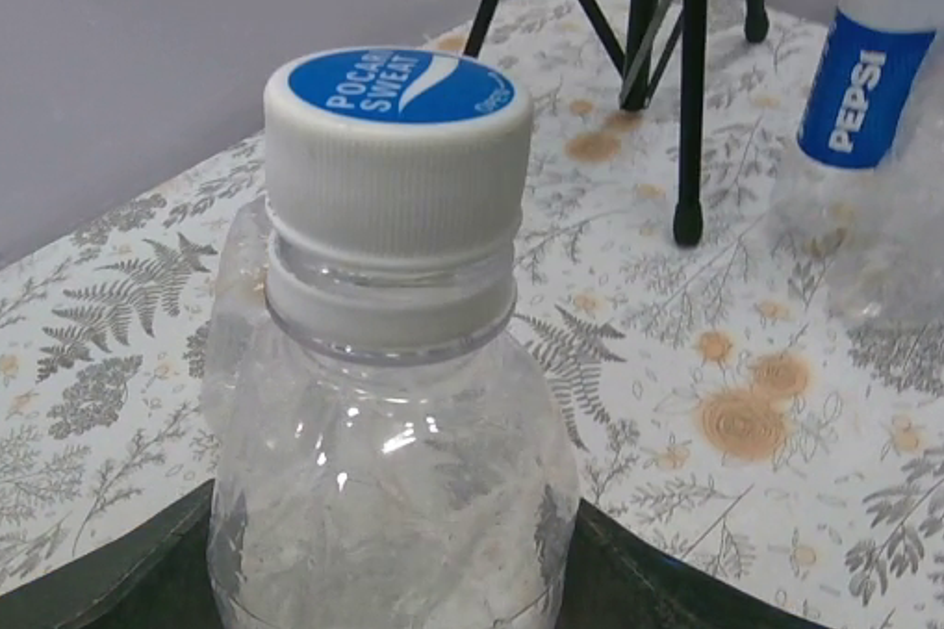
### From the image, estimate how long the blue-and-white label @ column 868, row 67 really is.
About 7.0 cm.

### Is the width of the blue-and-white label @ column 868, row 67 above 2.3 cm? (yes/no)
Yes.

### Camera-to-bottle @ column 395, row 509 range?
About 8.7 cm.

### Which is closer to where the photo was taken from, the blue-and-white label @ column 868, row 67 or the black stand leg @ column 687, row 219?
The blue-and-white label.

